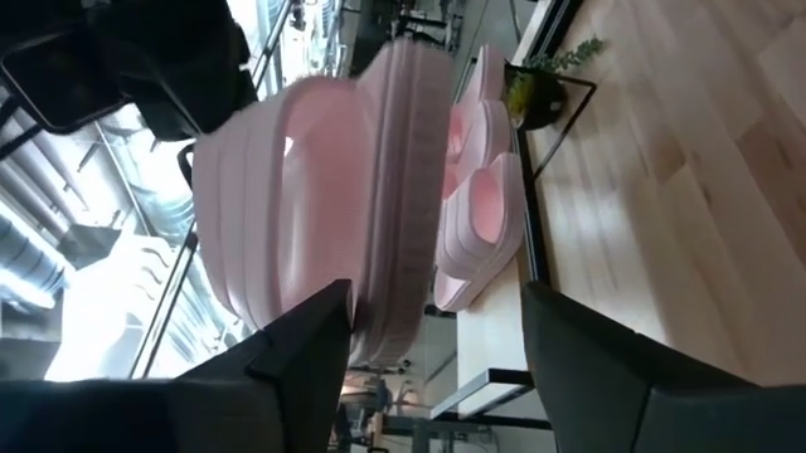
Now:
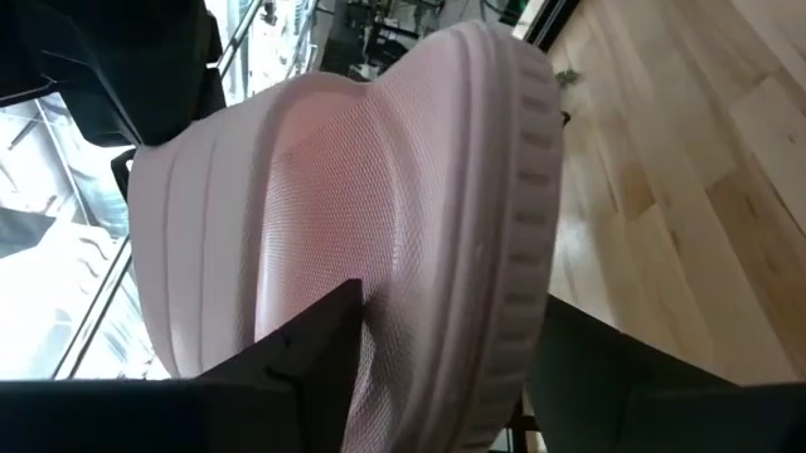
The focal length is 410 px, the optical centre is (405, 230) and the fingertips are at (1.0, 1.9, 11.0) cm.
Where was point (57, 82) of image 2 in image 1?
[131, 96]
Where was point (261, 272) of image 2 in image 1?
[287, 244]
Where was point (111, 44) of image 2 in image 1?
[167, 62]
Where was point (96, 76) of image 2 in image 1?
[161, 87]
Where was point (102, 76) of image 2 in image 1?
[166, 87]
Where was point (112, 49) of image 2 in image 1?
[169, 66]
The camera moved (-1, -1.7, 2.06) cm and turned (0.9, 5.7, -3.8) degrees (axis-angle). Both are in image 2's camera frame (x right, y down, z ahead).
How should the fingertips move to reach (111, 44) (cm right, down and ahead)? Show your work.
In image 1: (167, 62)
Lens distortion: small
Corrected for the turn = (167, 62) rotated by (-0.9, -5.7, 3.8) degrees = (123, 41)
Shift in x = 123 - 111 = 12 px
Pixels from centre = 123 - 405 = -282 px
Depth = (focal length * move right - pixels from centre * move ahead) / shift = (410 * (-1) - (-282) * 2.06) / 12 = (-410 - (-580.92)) / 12 = 170.92 / 12 = 14.2 cm
Right of the camera ~ -10.4 cm
Down from the camera ~ -6.5 cm
From the fingertips = (right, down, depth) - fingertips = (-10.4, -6.5, 14.2) - (1.0, 1.9, 11.0) = (-11.4, -8.4, 3.2) cm
Between the fingers? no
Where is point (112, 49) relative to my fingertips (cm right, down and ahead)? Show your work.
In image 1: (169, 66)
Lens distortion: too large to triangulate
Estimated depth ~ 14.4 cm
Right of the camera ~ -10.5 cm
Down from the camera ~ -6.5 cm
From the fingertips = (right, down, depth) - fingertips = (-10.5, -6.5, 14.4) - (1.0, 1.9, 11.0) = (-11.5, -8.4, 3.4) cm
Between the fingers? no
